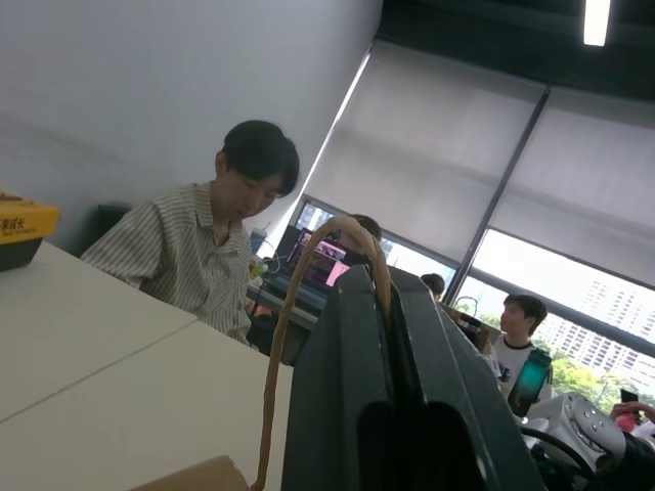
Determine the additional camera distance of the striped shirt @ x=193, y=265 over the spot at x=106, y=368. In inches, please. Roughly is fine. 20
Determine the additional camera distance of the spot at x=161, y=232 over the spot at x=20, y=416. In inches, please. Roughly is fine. 23
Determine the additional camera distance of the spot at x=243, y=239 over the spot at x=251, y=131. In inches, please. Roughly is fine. 7
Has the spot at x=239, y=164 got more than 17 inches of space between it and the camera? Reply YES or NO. YES
